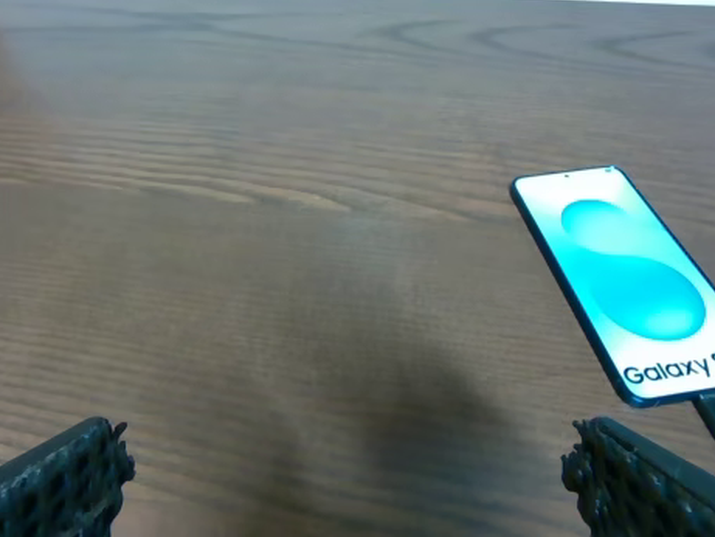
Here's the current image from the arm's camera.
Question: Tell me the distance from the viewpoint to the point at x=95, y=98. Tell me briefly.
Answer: Measured from the camera, the point at x=95, y=98 is 40.3 cm away.

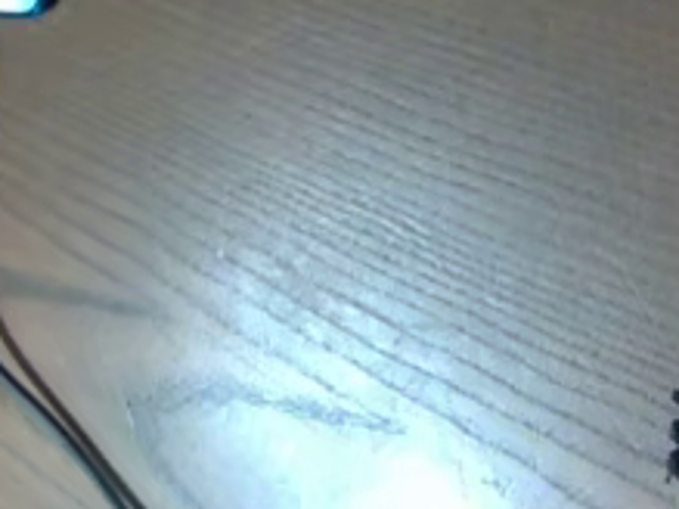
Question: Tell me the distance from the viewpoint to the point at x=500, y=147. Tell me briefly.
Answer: Measured from the camera, the point at x=500, y=147 is 29.5 cm away.

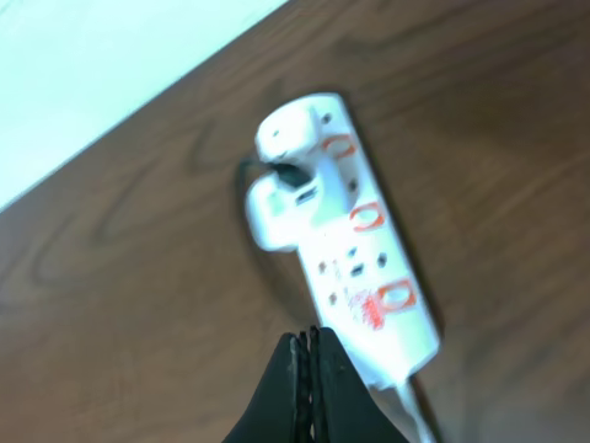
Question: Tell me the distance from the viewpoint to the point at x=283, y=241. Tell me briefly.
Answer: Measured from the camera, the point at x=283, y=241 is 25.4 cm away.

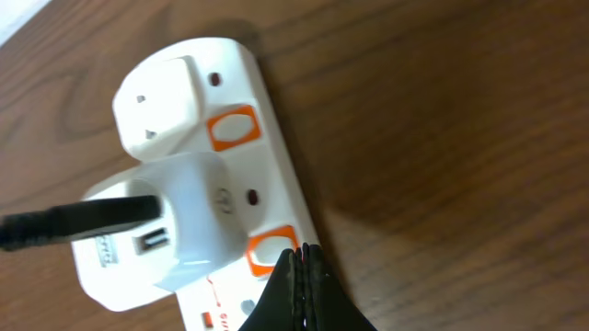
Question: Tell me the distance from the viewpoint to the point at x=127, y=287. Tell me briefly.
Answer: Measured from the camera, the point at x=127, y=287 is 10.4 cm away.

